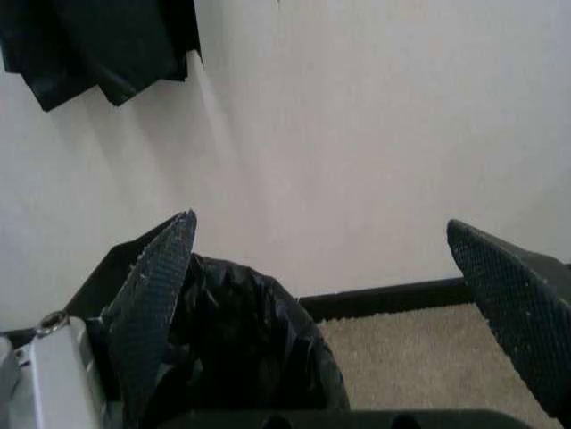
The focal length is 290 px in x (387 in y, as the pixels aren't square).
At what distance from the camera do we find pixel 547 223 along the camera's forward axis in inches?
20.10

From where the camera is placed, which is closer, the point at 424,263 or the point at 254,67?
the point at 254,67

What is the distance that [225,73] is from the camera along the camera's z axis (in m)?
0.39

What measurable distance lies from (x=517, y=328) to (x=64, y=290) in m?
0.67

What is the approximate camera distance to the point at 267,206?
483 mm

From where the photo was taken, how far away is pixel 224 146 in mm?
435

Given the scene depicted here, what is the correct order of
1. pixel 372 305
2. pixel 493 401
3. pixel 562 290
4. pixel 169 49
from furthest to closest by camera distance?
pixel 372 305 > pixel 493 401 > pixel 169 49 > pixel 562 290

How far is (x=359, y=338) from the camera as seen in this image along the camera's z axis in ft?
1.85

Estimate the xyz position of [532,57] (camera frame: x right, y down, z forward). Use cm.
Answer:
(34.6, -16.4, 38.9)

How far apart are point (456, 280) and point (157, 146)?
1.881ft

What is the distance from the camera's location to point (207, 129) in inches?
16.69

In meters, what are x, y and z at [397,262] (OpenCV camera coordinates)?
(0.220, 0.064, 0.541)

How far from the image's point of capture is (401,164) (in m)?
0.46

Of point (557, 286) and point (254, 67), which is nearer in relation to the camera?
point (557, 286)

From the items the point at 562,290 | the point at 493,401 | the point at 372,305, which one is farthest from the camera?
the point at 372,305

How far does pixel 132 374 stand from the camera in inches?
2.91

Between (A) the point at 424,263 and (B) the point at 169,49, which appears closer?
(B) the point at 169,49

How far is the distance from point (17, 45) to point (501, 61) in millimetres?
594

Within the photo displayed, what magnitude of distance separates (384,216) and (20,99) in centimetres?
56.3

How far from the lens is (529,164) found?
0.46 metres

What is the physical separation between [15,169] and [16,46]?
198mm

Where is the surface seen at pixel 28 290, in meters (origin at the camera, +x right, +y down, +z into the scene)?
(-0.478, 0.104, 0.541)

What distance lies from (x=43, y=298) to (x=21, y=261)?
0.07m
